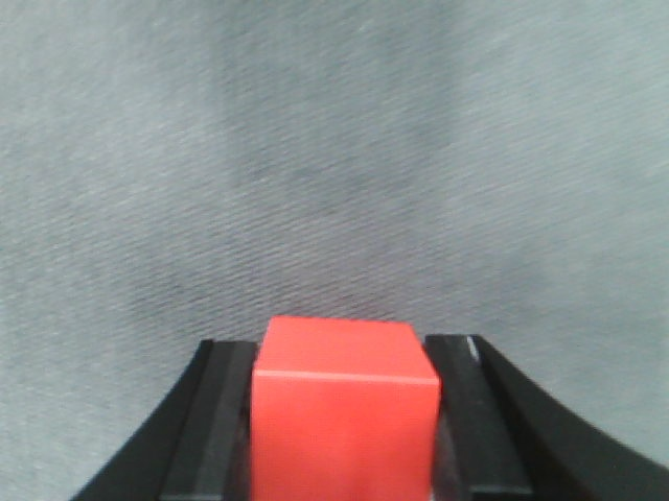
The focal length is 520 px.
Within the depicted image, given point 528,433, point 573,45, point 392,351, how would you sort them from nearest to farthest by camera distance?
point 528,433
point 392,351
point 573,45

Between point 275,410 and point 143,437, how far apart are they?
0.022 meters

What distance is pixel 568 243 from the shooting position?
13.1cm

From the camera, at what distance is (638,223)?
0.131 m

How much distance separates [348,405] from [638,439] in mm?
95

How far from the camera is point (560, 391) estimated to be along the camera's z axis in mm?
135

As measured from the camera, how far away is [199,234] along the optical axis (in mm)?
125

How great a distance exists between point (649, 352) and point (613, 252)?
29 millimetres

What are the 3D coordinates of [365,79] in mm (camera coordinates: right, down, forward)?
(7, -36, 123)

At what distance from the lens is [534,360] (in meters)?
0.134

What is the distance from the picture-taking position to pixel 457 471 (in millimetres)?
75

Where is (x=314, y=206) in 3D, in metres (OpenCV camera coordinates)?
(-0.005, -0.007, 0.125)

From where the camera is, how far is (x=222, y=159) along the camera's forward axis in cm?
12.3

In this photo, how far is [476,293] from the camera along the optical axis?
131 millimetres

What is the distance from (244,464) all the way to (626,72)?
0.400 ft

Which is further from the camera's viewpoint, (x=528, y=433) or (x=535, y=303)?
(x=535, y=303)

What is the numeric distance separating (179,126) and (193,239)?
27 mm

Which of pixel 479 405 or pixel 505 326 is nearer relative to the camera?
pixel 479 405

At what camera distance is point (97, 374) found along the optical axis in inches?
5.03

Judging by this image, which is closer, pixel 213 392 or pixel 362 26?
pixel 213 392

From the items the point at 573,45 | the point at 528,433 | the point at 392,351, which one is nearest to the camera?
the point at 528,433

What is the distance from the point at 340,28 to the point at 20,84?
0.074 meters

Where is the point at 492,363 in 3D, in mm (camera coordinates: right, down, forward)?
(29, 24, 96)
